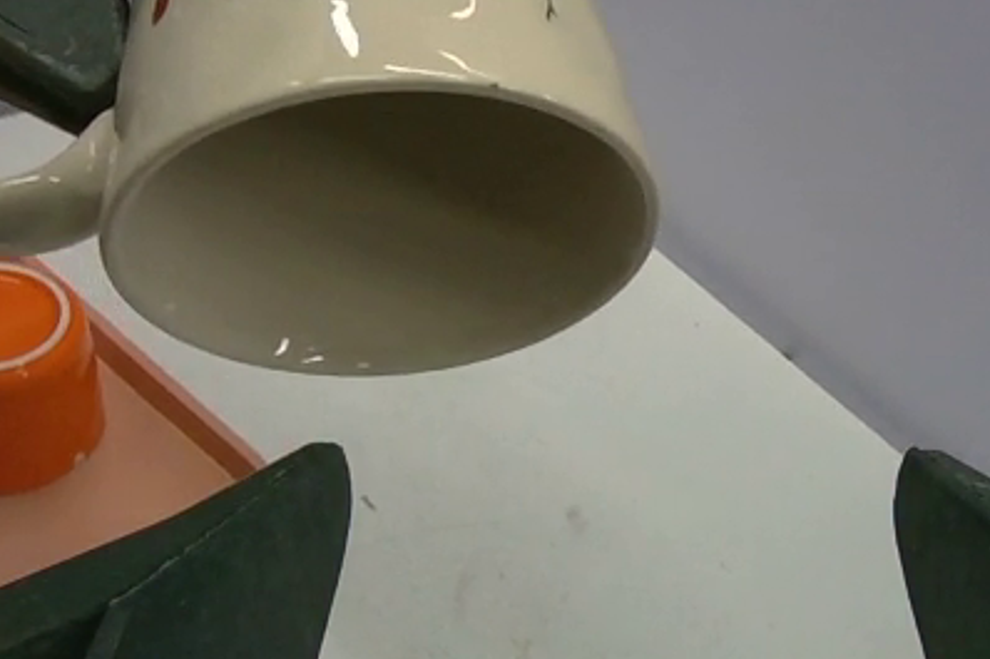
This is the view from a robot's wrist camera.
Which way is the handle at pixel (41, 212), left or right of the gripper jaws? left
Determine whether the mug at pixel (361, 165) is positioned to the right of the gripper in the frame. no
what depth is the handle at pixel (41, 212) at
I need it in cm. No need to be exact. 16cm
how much further forward from the gripper tips to the mug at pixel (361, 165)
I need it in cm. No need to be exact. 8cm
